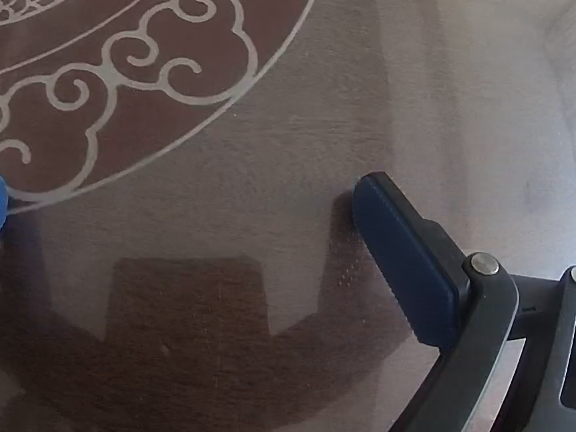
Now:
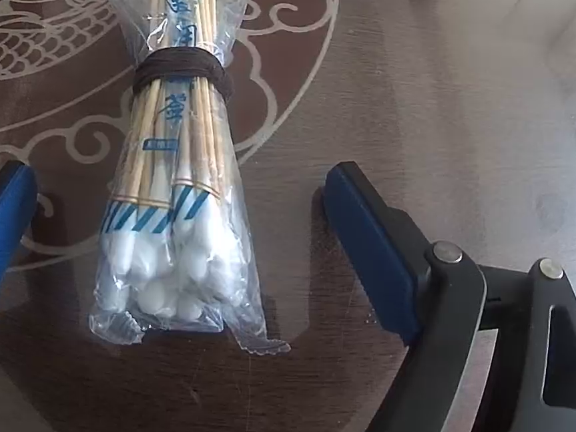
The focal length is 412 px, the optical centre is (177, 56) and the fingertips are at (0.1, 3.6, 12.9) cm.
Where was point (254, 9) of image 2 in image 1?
out of view
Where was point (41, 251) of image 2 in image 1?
[19, 197]
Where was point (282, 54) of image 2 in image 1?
[266, 9]
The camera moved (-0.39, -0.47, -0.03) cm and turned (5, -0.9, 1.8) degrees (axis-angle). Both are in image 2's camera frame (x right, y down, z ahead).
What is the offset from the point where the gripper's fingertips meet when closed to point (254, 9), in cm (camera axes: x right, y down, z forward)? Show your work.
Same point in image 1: out of view, so can't triangulate
Depth ≈ 16.7 cm
Right of the camera = (x - centre x) × depth / focal length = (254 - 177) × 16.7 / 412 = 3.1 cm
Down from the camera = (y - centre y) × depth / focal length = (9 - 56) × 16.7 / 412 = -1.9 cm
From the fingertips = (right, down, depth) - fingertips = (3.1, -1.9, 16.7) - (0.1, 3.6, 12.9) = (3.0, -5.5, 3.8) cm
Is that point where the fingertips would close? no
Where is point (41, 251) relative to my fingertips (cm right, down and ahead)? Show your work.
Same point in image 1: (19, 197)
Lens distortion: too large to triangulate
Depth ≈ 11.1 cm
Right of the camera ≈ -4.2 cm
Down from the camera ≈ 6.0 cm
From the fingertips = (right, down, depth) - fingertips = (-4.2, 6.0, 11.1) - (0.1, 3.6, 12.9) = (-4.3, 2.4, -1.8) cm
Is that point where the fingertips would close? maybe
